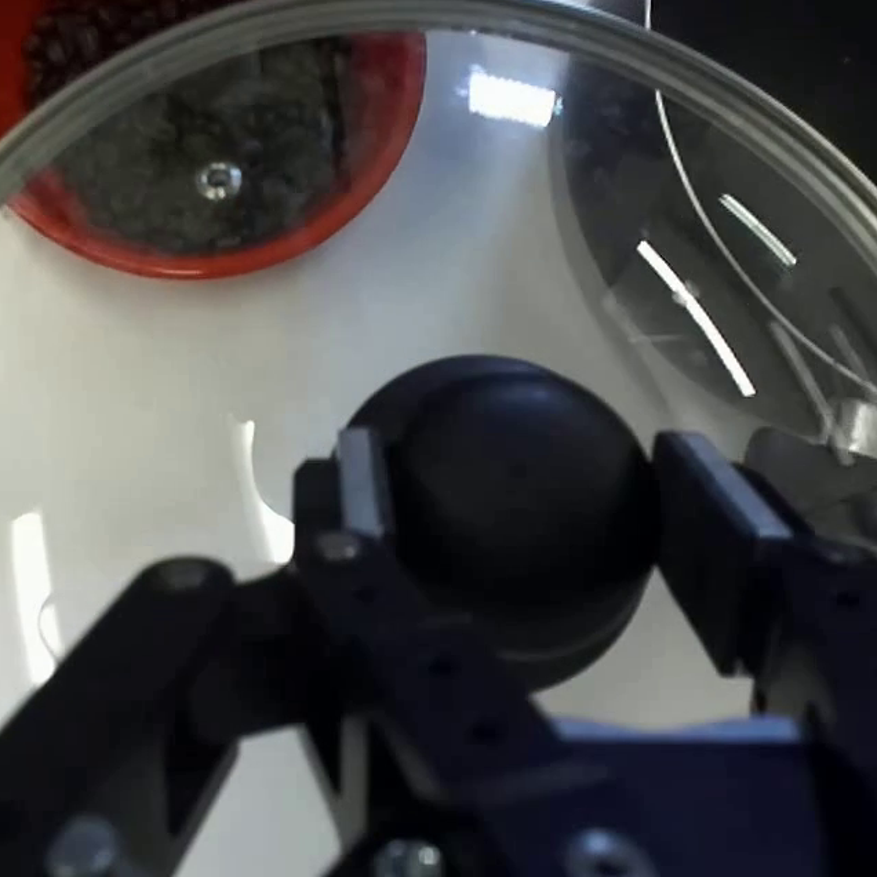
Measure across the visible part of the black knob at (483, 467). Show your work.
Real size ≈ 5.4 cm
Edges: (395, 379), (630, 614)
Apparent size = √((630 - 395)² + (614 - 379)²) = 332 px
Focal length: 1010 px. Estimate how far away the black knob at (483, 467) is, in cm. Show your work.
Depth = focal length · real size / apparent size = 1010 · 5.4 / 332 = 16.4 cm
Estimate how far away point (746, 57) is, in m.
0.424
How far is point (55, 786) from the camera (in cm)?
8.9
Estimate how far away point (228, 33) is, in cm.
22.3
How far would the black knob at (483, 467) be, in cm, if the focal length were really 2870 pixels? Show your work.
Depth = focal length · real size / apparent size = 2870 · 5.4 / 332 = 46.7 cm
